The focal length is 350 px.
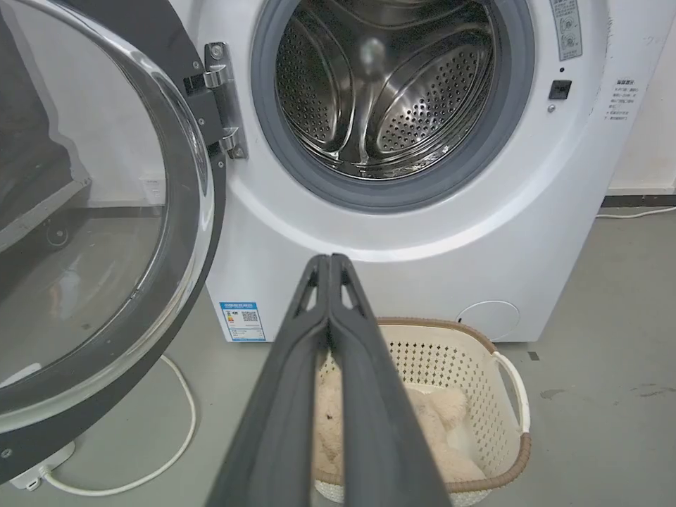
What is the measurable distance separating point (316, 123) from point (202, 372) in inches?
22.70

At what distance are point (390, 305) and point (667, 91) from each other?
975mm

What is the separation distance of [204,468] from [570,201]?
26.39 inches

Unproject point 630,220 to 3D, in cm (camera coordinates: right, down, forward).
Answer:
(88.5, -10.0, 100.9)

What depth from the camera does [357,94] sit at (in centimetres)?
75.4

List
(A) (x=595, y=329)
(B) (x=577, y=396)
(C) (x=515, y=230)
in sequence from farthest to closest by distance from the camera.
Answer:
(A) (x=595, y=329), (B) (x=577, y=396), (C) (x=515, y=230)

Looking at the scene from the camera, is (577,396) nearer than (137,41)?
No

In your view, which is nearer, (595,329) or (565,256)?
(565,256)

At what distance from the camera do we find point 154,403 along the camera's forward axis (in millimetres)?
627

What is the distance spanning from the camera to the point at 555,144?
44.1 centimetres

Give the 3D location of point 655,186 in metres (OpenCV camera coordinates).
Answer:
(0.978, -0.207, 1.016)

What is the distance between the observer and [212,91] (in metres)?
0.379

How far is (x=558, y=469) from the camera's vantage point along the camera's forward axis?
50.9 centimetres

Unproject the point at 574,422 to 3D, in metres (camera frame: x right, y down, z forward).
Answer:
(0.394, 0.281, 0.563)

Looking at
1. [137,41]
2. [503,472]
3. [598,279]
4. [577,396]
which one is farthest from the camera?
[598,279]

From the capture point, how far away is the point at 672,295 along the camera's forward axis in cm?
76.2

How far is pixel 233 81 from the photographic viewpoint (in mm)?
413

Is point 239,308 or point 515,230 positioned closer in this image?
point 515,230

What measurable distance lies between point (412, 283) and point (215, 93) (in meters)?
0.398

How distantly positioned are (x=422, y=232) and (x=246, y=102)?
0.308 meters

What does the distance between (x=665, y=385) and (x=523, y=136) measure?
549 mm

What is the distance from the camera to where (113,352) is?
0.298m

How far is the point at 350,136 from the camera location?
2.664 ft
